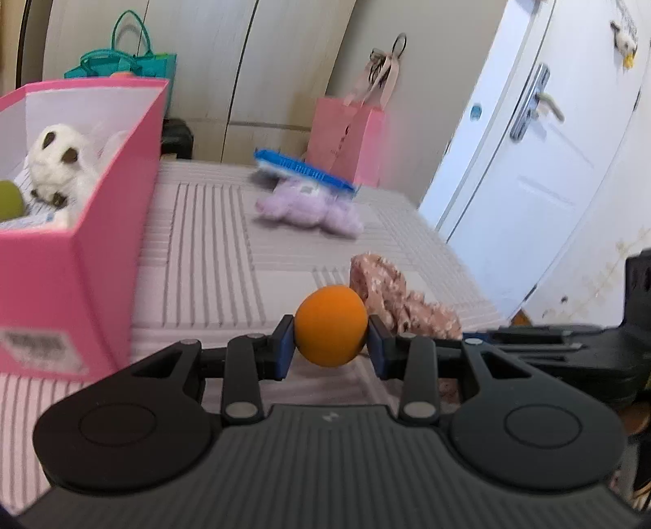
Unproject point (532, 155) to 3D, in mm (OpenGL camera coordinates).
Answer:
(567, 265, -675)

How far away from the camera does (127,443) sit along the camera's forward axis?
4.1 cm

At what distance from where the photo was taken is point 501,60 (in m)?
0.477

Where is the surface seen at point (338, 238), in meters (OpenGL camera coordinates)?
(0.011, 0.014, -0.326)

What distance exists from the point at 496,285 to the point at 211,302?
1.150 m

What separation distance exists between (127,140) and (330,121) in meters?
0.832

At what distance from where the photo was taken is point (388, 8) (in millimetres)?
745

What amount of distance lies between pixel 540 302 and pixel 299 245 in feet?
4.856

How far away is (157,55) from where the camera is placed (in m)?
0.670

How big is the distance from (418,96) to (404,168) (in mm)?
192

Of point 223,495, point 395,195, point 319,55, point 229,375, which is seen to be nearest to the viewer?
point 223,495

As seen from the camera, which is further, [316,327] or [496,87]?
[496,87]

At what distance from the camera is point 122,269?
0.482 feet

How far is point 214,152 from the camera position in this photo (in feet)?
3.376

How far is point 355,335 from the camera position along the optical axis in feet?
0.434

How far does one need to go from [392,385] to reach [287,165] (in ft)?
0.805

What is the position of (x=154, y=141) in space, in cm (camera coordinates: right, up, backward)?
(-16.6, 10.4, -24.1)

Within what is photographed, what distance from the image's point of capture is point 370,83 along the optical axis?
0.777 metres

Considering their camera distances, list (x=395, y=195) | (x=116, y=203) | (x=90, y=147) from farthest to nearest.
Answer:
(x=395, y=195) → (x=90, y=147) → (x=116, y=203)

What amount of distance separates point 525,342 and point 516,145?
2.200 ft

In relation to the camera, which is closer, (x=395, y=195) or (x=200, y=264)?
(x=200, y=264)

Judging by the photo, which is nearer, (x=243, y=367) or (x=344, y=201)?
(x=243, y=367)

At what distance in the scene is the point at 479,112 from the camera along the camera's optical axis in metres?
0.556
